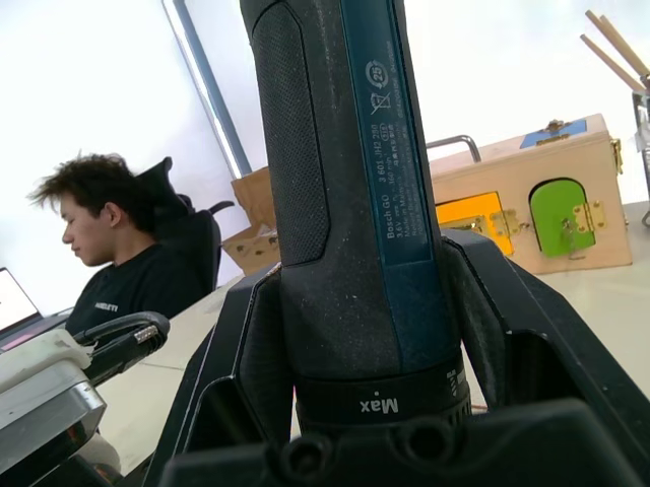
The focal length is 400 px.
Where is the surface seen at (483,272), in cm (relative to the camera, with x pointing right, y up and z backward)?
(2.8, -0.6, -7.0)

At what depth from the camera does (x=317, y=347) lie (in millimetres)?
79

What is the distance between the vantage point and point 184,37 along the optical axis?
3.518ft

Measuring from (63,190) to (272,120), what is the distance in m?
1.071

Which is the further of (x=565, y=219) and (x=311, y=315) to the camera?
(x=565, y=219)

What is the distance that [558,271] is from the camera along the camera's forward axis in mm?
370

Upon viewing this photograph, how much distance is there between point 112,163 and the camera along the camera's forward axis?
0.981m

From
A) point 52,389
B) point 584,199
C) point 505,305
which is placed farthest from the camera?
point 584,199

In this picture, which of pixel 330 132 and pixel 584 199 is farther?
pixel 584 199

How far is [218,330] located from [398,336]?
3.3 centimetres

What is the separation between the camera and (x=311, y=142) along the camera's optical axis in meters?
0.079

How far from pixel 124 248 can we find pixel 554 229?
38.11 inches

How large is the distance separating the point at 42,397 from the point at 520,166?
14.45 inches

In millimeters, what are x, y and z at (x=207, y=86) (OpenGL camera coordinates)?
(-337, 434, -1116)

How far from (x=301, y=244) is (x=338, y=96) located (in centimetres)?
3.0

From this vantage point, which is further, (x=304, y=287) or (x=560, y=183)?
(x=560, y=183)

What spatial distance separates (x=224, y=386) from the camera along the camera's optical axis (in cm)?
6.2

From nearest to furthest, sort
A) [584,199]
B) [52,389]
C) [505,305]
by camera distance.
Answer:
1. [505,305]
2. [52,389]
3. [584,199]

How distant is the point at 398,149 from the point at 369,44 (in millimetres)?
22

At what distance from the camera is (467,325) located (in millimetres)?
74

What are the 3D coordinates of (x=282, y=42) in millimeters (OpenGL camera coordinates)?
(-9, 40, -79)

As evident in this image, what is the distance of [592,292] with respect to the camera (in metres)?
0.339

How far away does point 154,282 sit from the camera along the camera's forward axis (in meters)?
0.924
